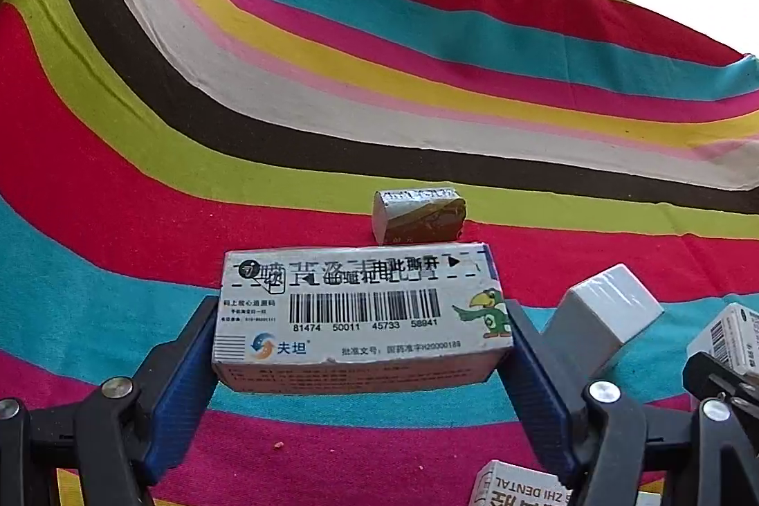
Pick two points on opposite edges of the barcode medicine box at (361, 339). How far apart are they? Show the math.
Actual span ~ 3.8 cm
Edges: (358, 247), (364, 393)
Span in the image = sqrt((364 - 358)**2 + (393 - 247)**2) = 146 px
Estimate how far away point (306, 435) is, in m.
0.143
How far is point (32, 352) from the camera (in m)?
0.140
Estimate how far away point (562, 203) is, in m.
0.288
